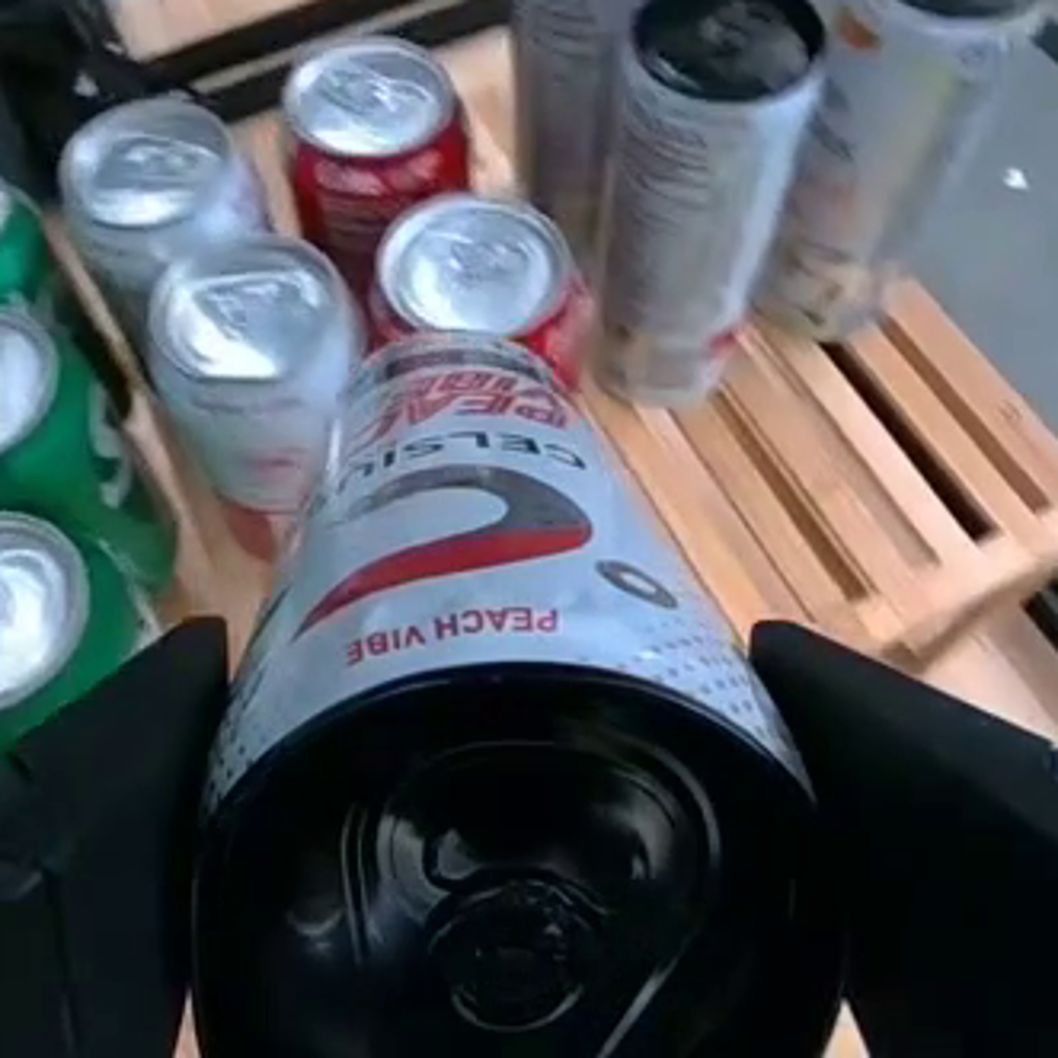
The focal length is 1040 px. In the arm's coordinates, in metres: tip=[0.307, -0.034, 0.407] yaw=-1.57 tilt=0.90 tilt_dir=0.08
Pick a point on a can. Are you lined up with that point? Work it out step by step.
Can: at (465, 599)
Going straight down, the gripper lands at: (520, 655)
Offset right in the picture ≈ -0.005 m
Offset up in the picture ≈ -0.004 m
Picture right, in the arm's axes = (cos(yaw), sin(yaw)) = (cos(-1.57), sin(-1.57)) = (0.001, -1.000)
Picture up, in the arm's axes = (-sin(yaw), cos(yaw)) = (1.000, 0.001)
Move = offset right × picture right + offset up × picture up = -0.005 × (0.001, -1.000) + (-0.004) × (1.000, 0.001) = (-0.004, 0.005) m
New position = tip + move = (0.307, -0.034) + (-0.004, 0.005) = (0.303, -0.029) m
Length of the move = √((-0.004)² + 0.005²) = 0.006 m
Lined up (within 0.02 m)? 0.006 < 0.02, so yes
